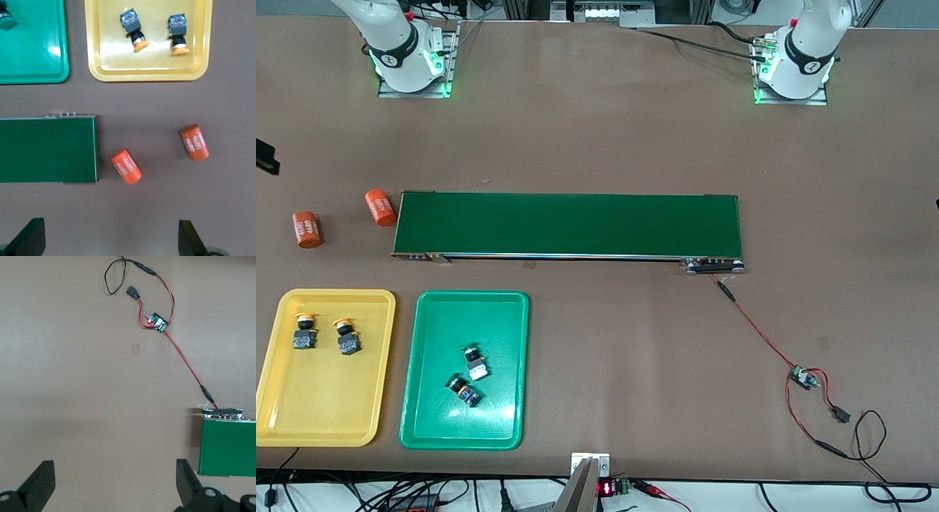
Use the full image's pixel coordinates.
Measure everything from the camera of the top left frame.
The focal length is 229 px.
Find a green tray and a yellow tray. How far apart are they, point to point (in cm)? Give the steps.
Green tray: at (15, 59), depth: about 52.6 cm
Yellow tray: at (147, 68), depth: about 53.1 cm
Difference across the image: about 30.8 cm
Depth difference = 53.1 - 52.6 = 0.5 cm
Distance = sqrt(difference across the image^2 + depth difference^2) = sqrt(30.8^2 + 0.5^2) = 30.8 cm
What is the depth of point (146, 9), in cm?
49.9
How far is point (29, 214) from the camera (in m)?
0.635
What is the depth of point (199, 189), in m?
0.615
